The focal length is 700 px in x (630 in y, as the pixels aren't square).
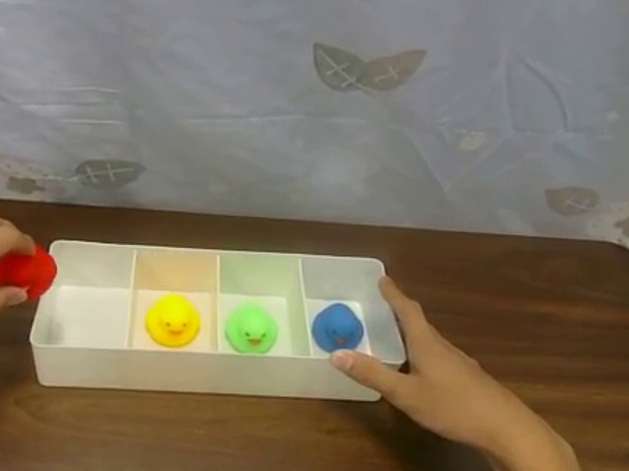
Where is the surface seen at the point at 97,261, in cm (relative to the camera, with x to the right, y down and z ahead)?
(-18.8, 2.6, 59.2)

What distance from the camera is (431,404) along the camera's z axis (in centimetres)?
51.0

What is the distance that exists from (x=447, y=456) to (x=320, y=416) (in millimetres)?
104

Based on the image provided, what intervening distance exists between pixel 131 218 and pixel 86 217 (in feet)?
0.16

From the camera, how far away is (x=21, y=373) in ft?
1.80

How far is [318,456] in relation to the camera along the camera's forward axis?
1.844 feet

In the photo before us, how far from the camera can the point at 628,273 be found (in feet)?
2.66

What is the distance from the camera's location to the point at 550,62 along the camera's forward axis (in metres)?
0.60

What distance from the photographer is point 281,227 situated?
0.76 meters

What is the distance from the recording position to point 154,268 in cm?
59.8

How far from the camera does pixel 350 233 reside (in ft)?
2.50

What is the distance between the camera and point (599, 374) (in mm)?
689

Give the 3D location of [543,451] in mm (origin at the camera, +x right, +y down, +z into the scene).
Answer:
(140, 149, 474)

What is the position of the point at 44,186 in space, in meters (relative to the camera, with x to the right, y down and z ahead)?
(-0.267, -0.054, 0.668)
